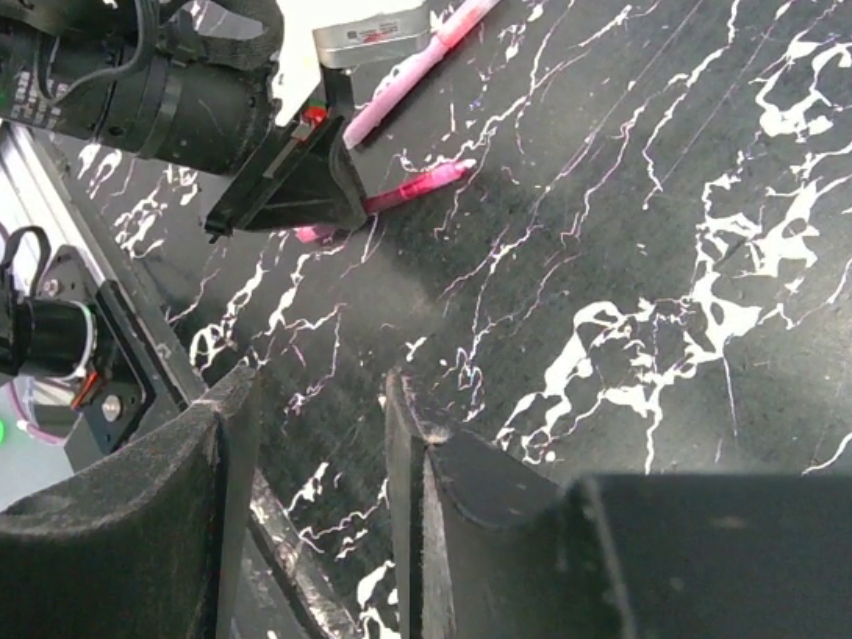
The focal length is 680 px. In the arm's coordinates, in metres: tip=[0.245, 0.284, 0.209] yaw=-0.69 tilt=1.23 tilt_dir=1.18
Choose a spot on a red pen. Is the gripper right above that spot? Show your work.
Red pen: pixel (413, 186)
Where the gripper would land: (608, 424)
Gap right in the picture ≈ -0.089 m
Gap up in the picture ≈ 0.131 m
Picture right, in the arm's axes = (cos(yaw), sin(yaw)) = (cos(-0.69), sin(-0.69)) = (0.771, -0.637)
Picture up, in the arm's axes = (-sin(yaw), cos(yaw)) = (0.637, 0.771)
Move = gap right × picture right + gap up × picture up = -0.089 × (0.771, -0.637) + 0.131 × (0.637, 0.771) = (0.015, 0.158) m
Goal = tip + move = (0.245, 0.284) + (0.015, 0.158) = (0.260, 0.442) m
Length of the move = √(0.015² + 0.158²) = 0.159 m
Lined up (within 0.02 m)? 0.159 ≥ 0.02, so no
